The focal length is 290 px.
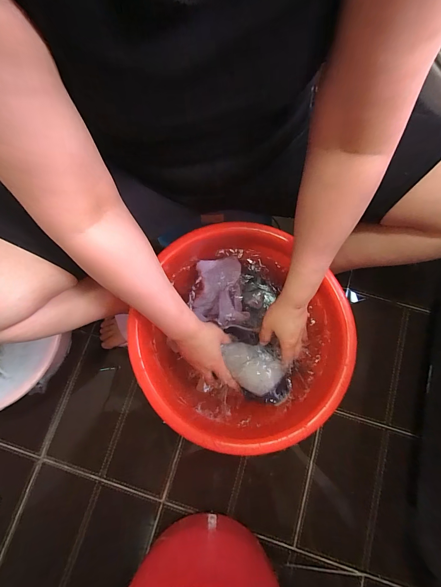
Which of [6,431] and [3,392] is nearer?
[3,392]

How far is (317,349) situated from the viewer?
19.68 inches

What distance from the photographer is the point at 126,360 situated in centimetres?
143.3

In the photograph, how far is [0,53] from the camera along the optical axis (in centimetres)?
18.4

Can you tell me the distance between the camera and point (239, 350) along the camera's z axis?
20.23 inches

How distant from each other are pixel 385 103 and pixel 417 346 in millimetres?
630

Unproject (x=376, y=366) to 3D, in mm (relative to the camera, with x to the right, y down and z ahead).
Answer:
(401, 188, 742)

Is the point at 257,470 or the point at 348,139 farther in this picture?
the point at 257,470

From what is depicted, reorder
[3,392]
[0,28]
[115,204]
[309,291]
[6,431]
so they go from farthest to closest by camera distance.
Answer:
[6,431] → [3,392] → [309,291] → [115,204] → [0,28]

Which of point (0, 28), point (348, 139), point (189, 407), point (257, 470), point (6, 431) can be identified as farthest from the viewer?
point (257, 470)

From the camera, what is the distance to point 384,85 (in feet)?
0.796

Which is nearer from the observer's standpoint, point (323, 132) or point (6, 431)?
point (323, 132)

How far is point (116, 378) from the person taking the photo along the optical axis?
142.2 cm

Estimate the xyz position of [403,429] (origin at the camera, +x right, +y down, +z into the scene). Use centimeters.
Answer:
(41.1, 30.5, 64.8)

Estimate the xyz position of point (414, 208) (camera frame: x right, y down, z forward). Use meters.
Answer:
(0.272, -0.119, 0.405)

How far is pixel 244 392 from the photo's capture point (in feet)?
1.665

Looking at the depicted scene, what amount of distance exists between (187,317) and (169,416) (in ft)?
0.486

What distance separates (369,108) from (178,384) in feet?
1.503

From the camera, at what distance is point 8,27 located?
180 millimetres

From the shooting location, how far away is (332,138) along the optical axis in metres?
0.298

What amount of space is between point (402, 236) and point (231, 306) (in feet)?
0.985

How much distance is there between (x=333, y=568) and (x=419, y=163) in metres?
0.799

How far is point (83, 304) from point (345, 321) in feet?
1.368
